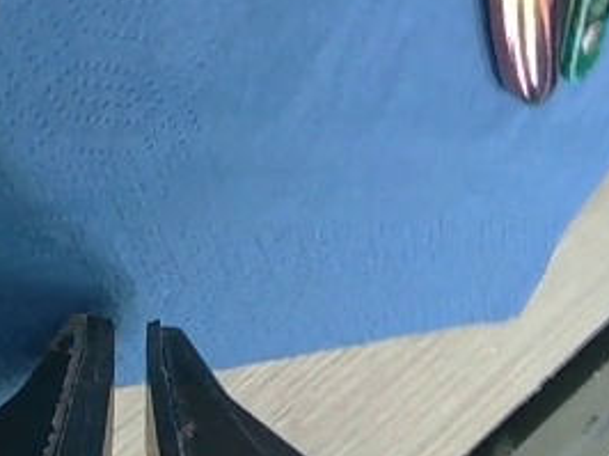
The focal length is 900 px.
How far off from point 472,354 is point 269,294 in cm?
11.8

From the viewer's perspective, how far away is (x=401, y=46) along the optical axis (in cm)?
16.4

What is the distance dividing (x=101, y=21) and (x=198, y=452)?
58 mm

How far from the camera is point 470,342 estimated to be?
27.5 centimetres

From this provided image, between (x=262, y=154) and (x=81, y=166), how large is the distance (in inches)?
1.47

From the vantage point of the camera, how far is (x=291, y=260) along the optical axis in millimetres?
179

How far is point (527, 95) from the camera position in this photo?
0.20 metres

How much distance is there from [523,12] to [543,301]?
0.459ft

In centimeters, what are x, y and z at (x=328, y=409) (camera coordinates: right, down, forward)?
(0.5, 4.6, 23.3)

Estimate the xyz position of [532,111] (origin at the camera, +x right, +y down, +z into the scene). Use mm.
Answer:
(50, -26, 213)

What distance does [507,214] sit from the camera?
0.774 ft

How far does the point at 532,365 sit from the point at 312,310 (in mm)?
153

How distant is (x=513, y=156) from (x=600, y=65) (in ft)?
0.10

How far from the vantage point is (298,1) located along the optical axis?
139mm

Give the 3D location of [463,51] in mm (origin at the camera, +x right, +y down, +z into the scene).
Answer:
(29, -34, 179)

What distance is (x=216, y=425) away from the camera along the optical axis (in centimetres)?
9.5

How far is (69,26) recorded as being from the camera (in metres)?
0.11

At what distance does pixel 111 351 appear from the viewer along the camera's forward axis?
0.13 meters
